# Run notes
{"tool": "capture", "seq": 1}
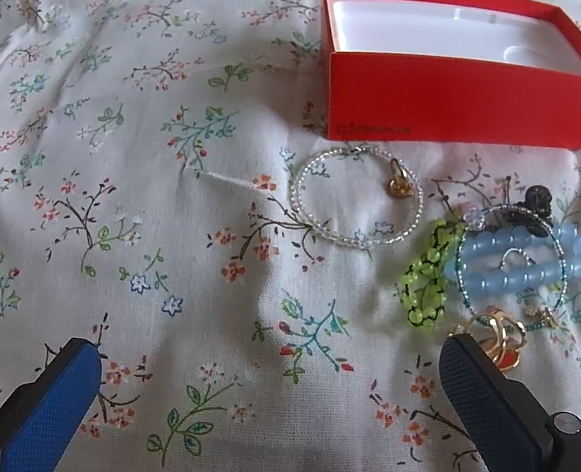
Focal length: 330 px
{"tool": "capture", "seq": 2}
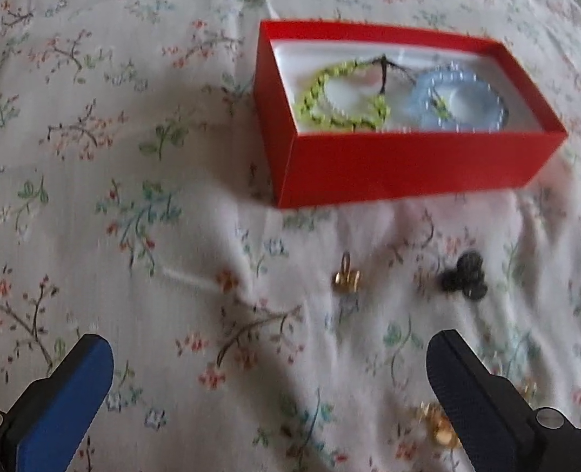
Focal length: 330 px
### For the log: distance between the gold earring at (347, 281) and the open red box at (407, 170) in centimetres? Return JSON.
{"value_cm": 6.5}

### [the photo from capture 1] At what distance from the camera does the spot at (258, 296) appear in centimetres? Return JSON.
{"value_cm": 16.7}

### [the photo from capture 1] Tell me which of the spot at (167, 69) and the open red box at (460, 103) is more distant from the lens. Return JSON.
{"value": "spot at (167, 69)"}

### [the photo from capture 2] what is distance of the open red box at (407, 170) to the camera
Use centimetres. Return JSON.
{"value_cm": 19.8}

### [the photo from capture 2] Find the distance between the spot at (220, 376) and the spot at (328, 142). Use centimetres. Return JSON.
{"value_cm": 11.2}

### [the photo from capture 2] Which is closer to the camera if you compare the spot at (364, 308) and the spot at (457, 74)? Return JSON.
{"value": "spot at (364, 308)"}

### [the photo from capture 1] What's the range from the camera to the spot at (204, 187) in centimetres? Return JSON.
{"value_cm": 19.5}

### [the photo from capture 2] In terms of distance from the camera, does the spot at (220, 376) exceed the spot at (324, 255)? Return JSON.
{"value": false}

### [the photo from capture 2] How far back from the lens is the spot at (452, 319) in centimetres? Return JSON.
{"value_cm": 19.4}

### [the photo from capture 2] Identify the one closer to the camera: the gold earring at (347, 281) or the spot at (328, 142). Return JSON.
{"value": "spot at (328, 142)"}

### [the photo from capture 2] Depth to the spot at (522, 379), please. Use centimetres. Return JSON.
{"value_cm": 18.1}

